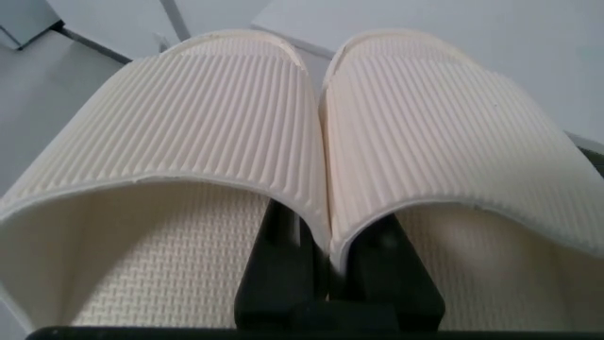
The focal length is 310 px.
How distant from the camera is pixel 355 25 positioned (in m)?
0.362

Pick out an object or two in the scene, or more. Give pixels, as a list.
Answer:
- slippers (226, 123)

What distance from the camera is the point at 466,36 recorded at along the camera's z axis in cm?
33.0
